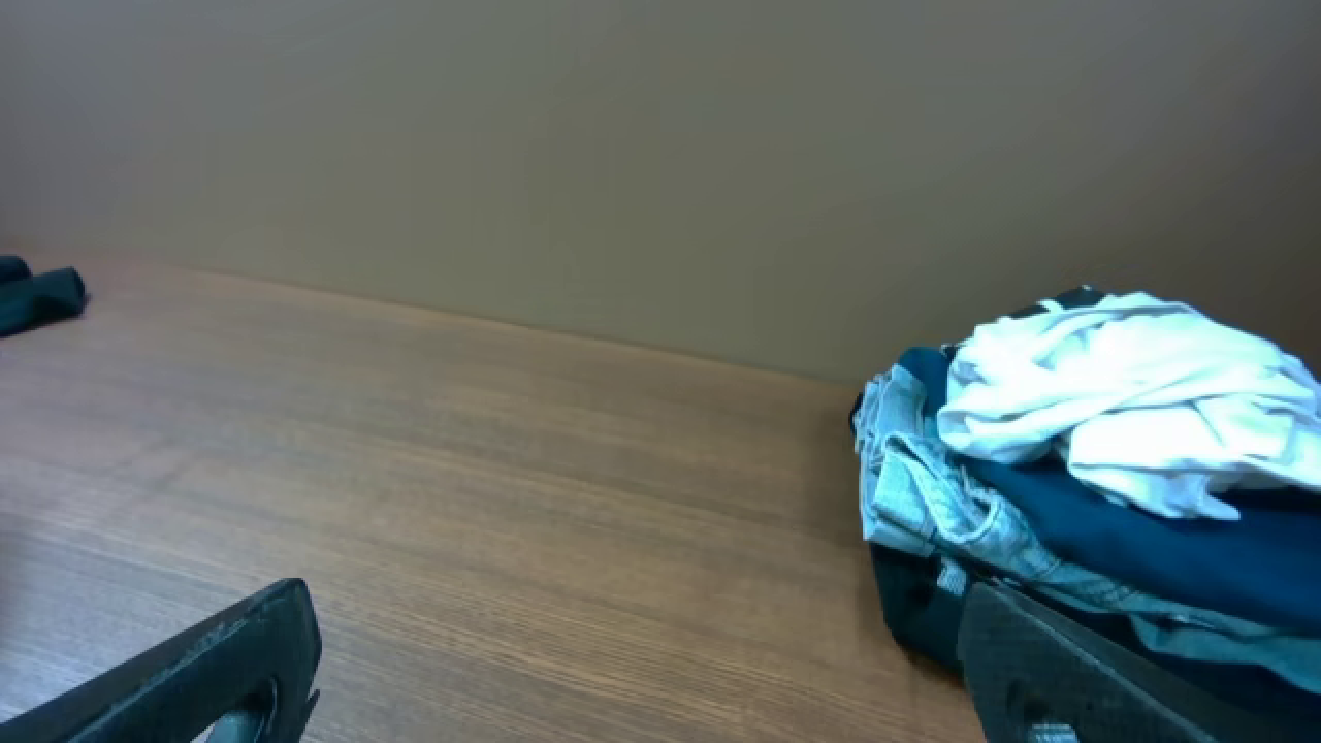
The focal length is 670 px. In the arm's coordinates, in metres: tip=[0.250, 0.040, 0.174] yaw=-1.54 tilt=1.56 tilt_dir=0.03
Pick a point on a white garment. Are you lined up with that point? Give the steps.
White garment: at (1167, 399)
Where the gripper would land if lowered straight down: below the picture
Error right in the picture ≈ 0.261 m
Error up in the picture ≈ 0.225 m
Picture right, in the arm's axes = (cos(yaw), sin(yaw)) = (cos(-1.54), sin(-1.54)) = (0.031, -1.000)
Picture up, in the arm's axes = (-sin(yaw), cos(yaw)) = (1.000, 0.031)
Move = error right × picture right + error up × picture up = 0.261 × (0.031, -1.000) + 0.225 × (1.000, 0.031) = (0.233, -0.254) m
Target = tip + move = (0.250, 0.040) + (0.233, -0.254) = (0.483, -0.214) m
Length of the move = √(0.233² + (-0.254)²) = 0.345 m
Lined up (within 0.02 m)? 0.345 ≥ 0.02, so no
